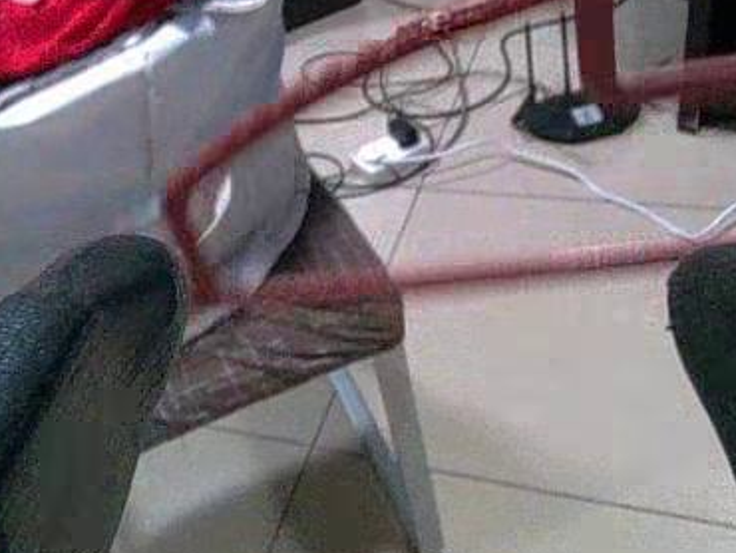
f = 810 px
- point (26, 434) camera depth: 6 cm
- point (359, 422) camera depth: 109 cm
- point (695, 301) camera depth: 10 cm
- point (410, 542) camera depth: 97 cm
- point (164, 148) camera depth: 54 cm
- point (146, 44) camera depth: 49 cm
